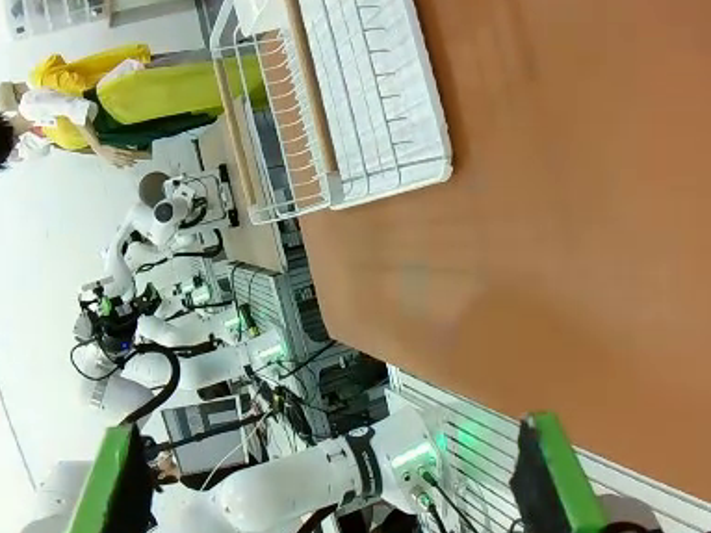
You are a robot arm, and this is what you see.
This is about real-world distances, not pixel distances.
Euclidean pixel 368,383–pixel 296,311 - 47.2 cm
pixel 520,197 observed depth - 60.2 cm
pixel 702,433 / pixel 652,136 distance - 21.6 cm
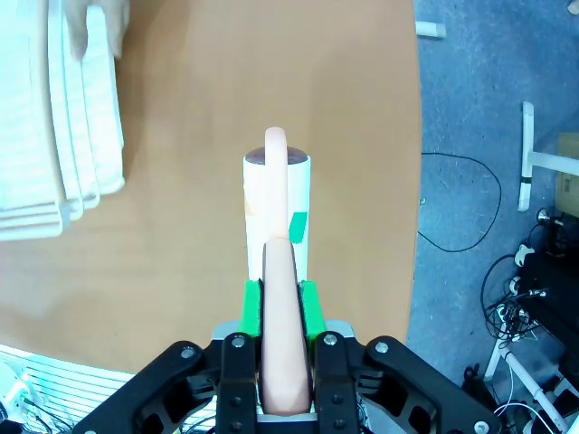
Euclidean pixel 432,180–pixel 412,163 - 96.8 cm
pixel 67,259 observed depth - 43.0 cm
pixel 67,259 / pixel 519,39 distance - 178.6 cm
